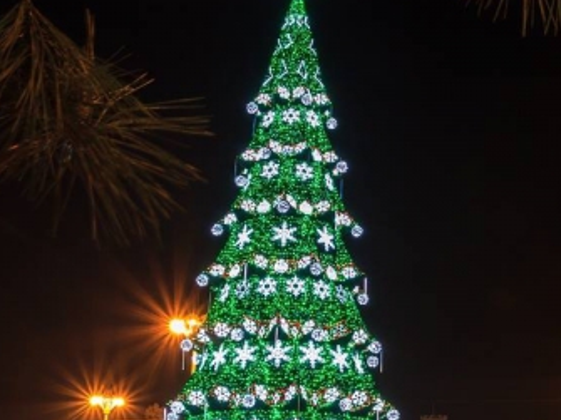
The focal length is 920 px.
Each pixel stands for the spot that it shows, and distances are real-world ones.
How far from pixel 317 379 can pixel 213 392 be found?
8.70 ft

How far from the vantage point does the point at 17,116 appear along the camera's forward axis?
8.97ft

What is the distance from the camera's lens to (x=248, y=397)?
74.9ft

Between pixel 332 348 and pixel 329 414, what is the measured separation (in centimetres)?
174

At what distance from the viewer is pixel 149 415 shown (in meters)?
51.9

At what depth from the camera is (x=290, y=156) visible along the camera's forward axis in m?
25.4

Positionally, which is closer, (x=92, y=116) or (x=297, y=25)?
(x=92, y=116)

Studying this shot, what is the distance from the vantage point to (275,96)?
86.5ft

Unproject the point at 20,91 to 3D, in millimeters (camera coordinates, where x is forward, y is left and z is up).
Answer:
(2818, 754, 347)

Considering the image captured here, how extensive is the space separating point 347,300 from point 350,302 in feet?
0.34

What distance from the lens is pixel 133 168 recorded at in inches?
106

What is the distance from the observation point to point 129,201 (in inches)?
105

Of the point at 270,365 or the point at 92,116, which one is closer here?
the point at 92,116

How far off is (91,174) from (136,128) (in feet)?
0.61

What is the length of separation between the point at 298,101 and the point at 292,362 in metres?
7.50

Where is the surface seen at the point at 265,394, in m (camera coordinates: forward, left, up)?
(22.82, 0.36, -4.55)

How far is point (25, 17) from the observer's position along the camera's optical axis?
2.75 metres

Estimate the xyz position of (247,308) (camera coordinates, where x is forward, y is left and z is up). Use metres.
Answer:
(24.10, 0.85, -2.57)

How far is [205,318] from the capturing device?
23167mm

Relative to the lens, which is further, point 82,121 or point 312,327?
point 312,327

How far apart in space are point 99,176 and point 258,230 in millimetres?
22035
